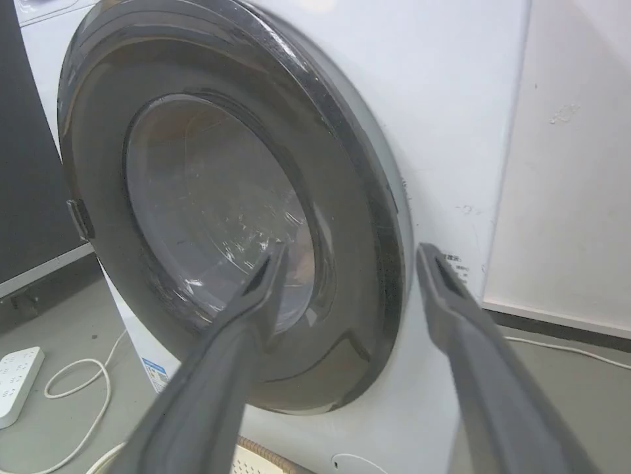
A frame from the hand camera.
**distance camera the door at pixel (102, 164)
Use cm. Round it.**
Around 44 cm

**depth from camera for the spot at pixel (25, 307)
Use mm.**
Around 1074 mm

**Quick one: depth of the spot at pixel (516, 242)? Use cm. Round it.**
Around 75 cm

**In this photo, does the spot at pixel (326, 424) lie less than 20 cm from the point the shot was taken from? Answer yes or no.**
No

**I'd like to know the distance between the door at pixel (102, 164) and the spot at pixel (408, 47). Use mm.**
Around 412 mm

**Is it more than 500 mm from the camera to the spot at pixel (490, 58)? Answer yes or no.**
No

